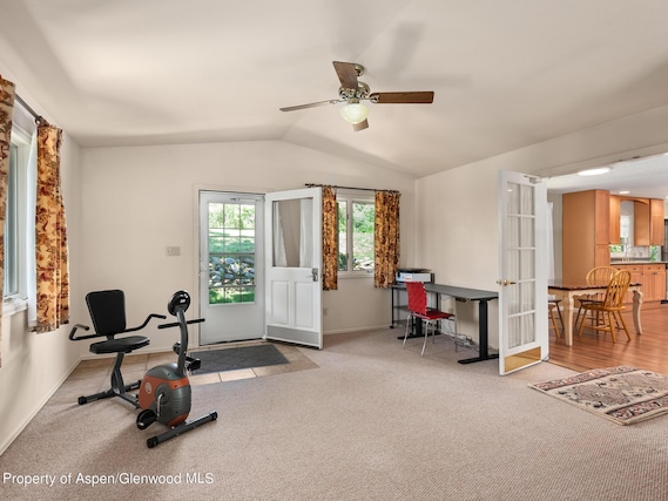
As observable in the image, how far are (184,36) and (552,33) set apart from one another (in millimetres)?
2228

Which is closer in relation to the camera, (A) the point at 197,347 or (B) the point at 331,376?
(B) the point at 331,376

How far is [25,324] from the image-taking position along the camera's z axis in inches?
108

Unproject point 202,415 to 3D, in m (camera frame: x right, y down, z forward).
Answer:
(-0.98, 1.23, 2.86)

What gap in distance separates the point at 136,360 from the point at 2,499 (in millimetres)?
2456

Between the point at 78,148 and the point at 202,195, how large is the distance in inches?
55.4

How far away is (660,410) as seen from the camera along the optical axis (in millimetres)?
2924

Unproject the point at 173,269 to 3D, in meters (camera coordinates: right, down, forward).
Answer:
(-1.97, 0.23, 4.70)

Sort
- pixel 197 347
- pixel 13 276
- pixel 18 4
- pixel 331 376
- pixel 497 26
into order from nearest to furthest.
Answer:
pixel 18 4, pixel 497 26, pixel 13 276, pixel 331 376, pixel 197 347

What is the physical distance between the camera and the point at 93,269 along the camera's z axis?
4365 mm

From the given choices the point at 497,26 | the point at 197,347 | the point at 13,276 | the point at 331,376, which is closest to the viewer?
the point at 497,26

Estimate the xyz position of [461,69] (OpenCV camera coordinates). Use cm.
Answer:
(96, -136, 291)

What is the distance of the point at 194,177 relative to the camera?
4.83 m

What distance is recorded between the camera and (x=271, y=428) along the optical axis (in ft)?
8.75

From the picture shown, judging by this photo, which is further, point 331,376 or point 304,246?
point 304,246

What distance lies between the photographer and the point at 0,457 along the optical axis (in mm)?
2300

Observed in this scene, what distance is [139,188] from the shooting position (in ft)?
15.0

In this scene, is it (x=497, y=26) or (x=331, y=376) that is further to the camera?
(x=331, y=376)

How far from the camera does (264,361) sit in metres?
4.24

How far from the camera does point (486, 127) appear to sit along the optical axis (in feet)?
12.8

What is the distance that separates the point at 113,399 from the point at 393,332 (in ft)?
11.8

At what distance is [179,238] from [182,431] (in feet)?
8.92

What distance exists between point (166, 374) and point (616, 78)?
383 cm
